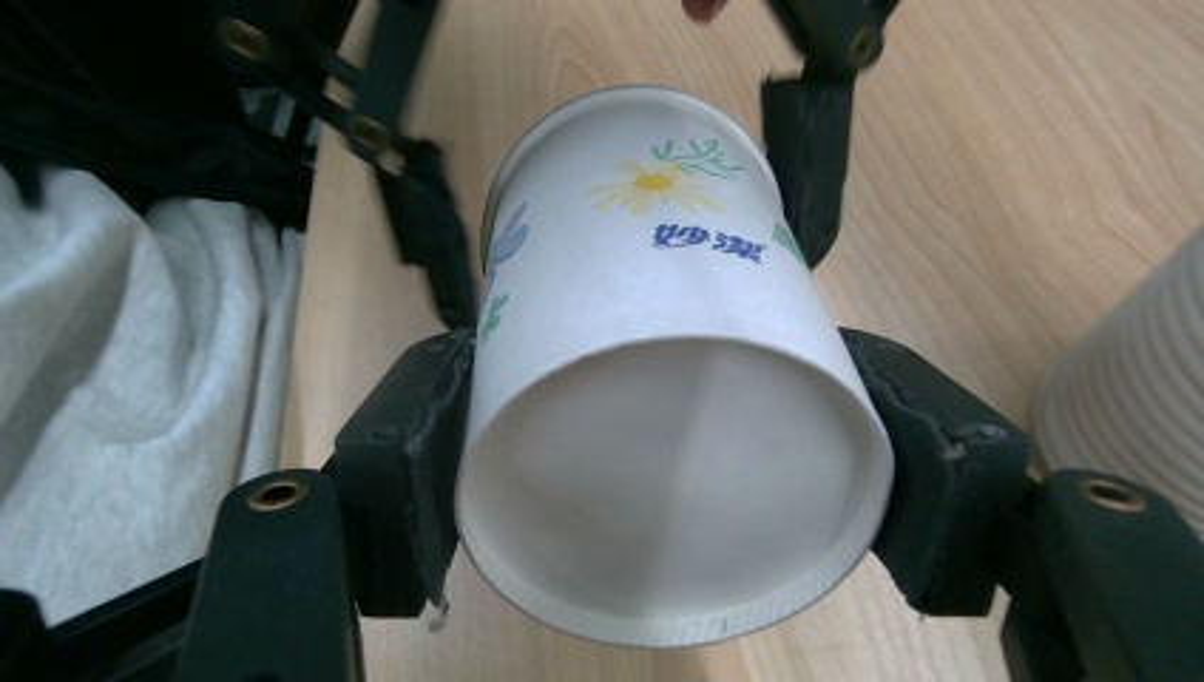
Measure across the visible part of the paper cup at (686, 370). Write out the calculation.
Actual span ≈ 4.7 cm
Edge pixels: (478, 349), (864, 389)
Span in the image = √((864 - 478)² + (389 - 349)²) = 388 px
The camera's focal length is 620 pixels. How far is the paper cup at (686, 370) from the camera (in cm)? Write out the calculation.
Depth = focal length · actual span / span in the image = 620 · 4.7 / 388 = 7.5 cm
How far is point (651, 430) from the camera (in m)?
0.07
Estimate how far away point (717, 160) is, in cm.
9.1
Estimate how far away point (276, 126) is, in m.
0.32
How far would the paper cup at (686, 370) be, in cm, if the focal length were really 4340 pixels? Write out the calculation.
Depth = focal length · actual span / span in the image = 4340 · 4.7 / 388 = 52.6 cm
